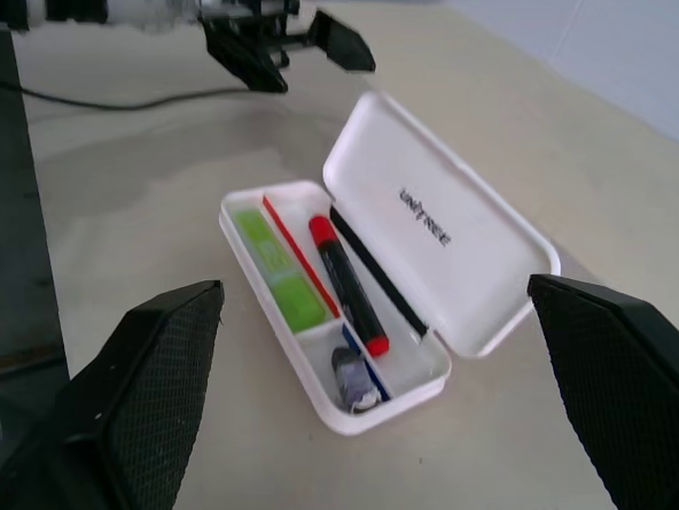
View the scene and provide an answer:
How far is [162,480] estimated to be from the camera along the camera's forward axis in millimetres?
69

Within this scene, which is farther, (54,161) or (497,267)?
(54,161)

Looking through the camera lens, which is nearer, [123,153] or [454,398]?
[454,398]

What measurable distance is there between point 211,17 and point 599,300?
332 mm

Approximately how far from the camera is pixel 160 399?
0.068 m

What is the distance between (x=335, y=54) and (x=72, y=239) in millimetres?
243

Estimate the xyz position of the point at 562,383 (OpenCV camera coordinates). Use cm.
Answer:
(4.4, 2.5, 8.8)

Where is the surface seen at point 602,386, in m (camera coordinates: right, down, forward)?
(0.044, 0.022, 0.074)

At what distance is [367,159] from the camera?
34.6 centimetres

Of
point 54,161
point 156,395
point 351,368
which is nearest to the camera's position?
point 156,395

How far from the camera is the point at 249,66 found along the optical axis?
0.339m

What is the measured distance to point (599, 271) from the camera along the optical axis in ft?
1.305

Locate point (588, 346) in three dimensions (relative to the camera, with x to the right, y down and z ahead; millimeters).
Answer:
(44, 16, 79)

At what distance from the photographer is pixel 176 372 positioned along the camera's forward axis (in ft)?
0.245

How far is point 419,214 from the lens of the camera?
0.312 metres

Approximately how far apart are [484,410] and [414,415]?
45 millimetres

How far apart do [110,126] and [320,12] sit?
0.689 ft

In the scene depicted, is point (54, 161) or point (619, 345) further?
point (54, 161)

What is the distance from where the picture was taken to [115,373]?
0.063 metres

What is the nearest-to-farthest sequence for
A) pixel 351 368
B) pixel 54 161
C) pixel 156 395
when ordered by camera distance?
pixel 156 395 → pixel 351 368 → pixel 54 161

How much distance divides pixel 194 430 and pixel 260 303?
213 millimetres

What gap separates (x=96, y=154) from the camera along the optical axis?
14.78 inches

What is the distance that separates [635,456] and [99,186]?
37.5 cm
